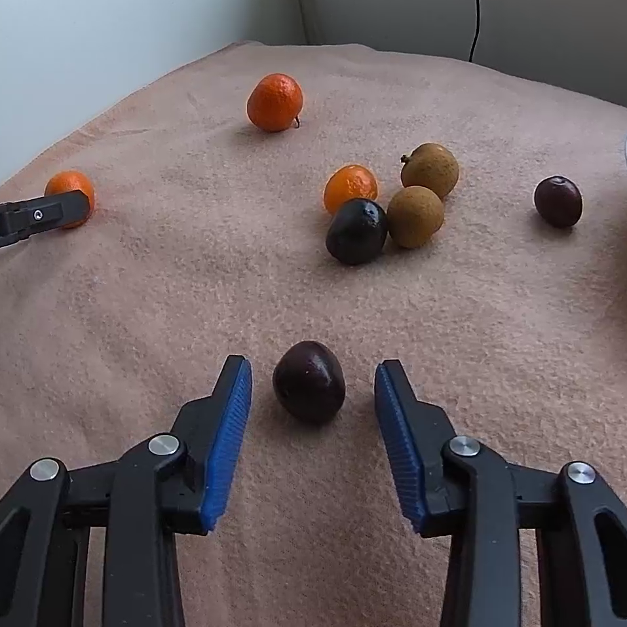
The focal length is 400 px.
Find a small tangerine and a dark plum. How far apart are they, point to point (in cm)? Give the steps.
Small tangerine: at (350, 189), depth: about 18.0 cm
Dark plum: at (310, 391), depth: about 11.6 cm
Gap in the image plane: about 7.4 cm
Depth gap = 18.0 - 11.6 = 6.4 cm
Distance = sqrt(gap in the image plane^2 + depth gap^2) = sqrt(7.4^2 + 6.4^2) = 9.8 cm
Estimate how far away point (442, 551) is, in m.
0.087
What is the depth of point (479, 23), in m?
0.379
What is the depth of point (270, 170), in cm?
23.7
